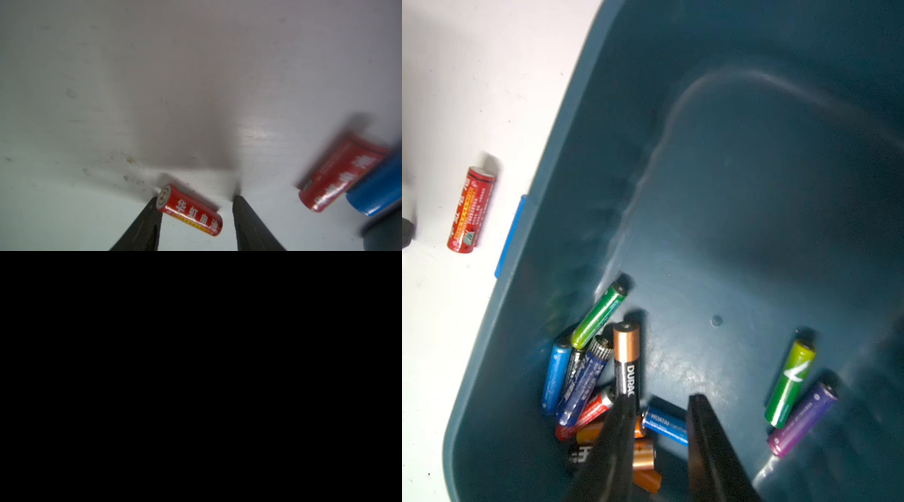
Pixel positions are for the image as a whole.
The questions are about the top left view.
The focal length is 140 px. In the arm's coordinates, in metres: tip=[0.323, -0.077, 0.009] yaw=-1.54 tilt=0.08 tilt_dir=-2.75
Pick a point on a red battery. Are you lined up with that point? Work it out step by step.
Red battery: pixel (191, 211)
Going straight down, the gripper lands at: (199, 203)
Offset right in the picture ~ -0.006 m
Offset up in the picture ~ 0.006 m (as if seen from straight overhead; perspective puts the point's pixel below the landing spot)
Picture right, in the arm's axes = (cos(yaw), sin(yaw)) = (cos(-1.54), sin(-1.54)) = (0.031, -1.000)
Picture up, in the arm's axes = (-sin(yaw), cos(yaw)) = (1.000, 0.031)
Move = offset right * picture right + offset up * picture up = -0.006 * (0.031, -1.000) + 0.006 * (1.000, 0.031) = (0.006, 0.006) m
New position = tip + move = (0.323, -0.077) + (0.006, 0.006) = (0.329, -0.071) m
Distance to move = sqrt(0.006**2 + 0.006**2) = 0.008 m
Lined up (within 0.02 m)? 0.008 < 0.02, so yes
